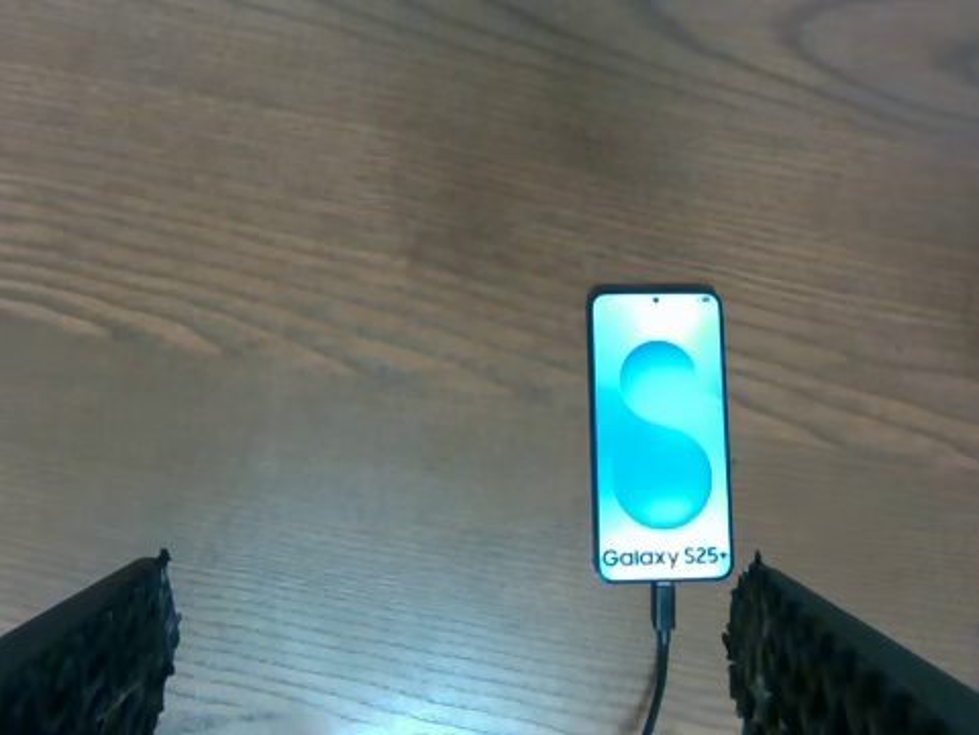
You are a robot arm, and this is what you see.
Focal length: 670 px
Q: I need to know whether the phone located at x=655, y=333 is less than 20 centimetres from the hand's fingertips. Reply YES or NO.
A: NO
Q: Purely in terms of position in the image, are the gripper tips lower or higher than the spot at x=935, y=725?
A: higher
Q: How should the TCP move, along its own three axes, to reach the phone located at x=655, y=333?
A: right: 10.8 centimetres, down: 7.2 centimetres, forward: 26.7 centimetres
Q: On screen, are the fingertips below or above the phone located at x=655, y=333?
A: below
